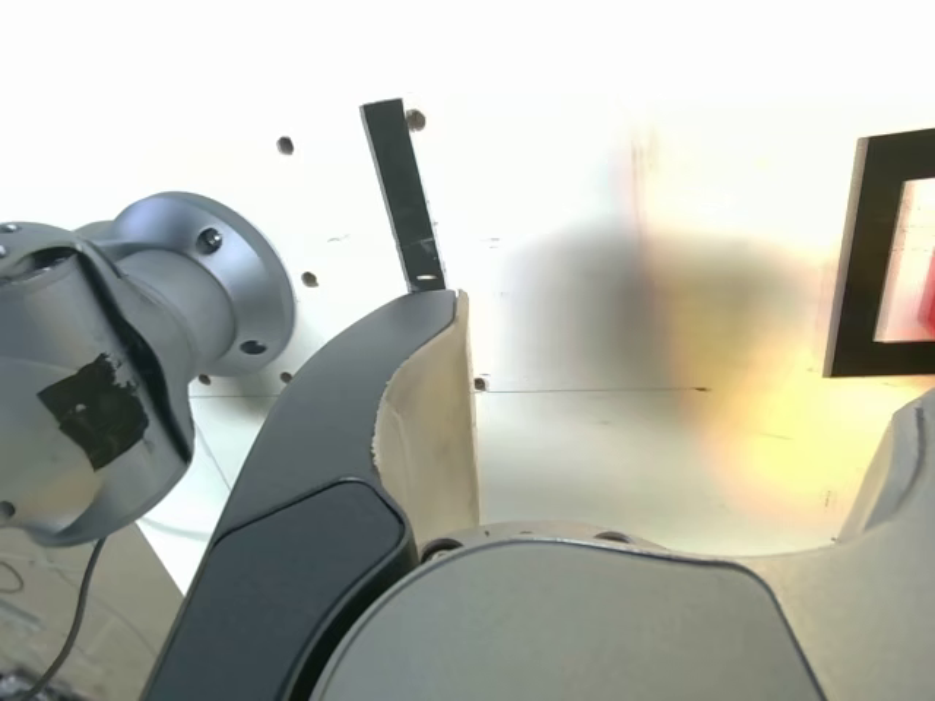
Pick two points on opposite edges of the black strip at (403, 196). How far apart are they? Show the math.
Actual size ≈ 1.9 cm
Endpoints: (385, 201), (423, 191)
Size in pixels = √((423 − 385)² + (201 − 191)²) = 39 px
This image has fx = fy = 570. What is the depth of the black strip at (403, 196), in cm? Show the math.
Distance from the camera = focal length × actual size / size in pixels = 570 × 1.9 / 39 = 27.8 cm
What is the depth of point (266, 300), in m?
0.293
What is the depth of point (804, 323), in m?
0.249
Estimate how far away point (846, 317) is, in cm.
24.3
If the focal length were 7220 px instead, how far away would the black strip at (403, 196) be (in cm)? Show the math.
Distance from the camera = focal length × actual size / size in pixels = 7220 × 1.9 / 39 = 351.7 cm
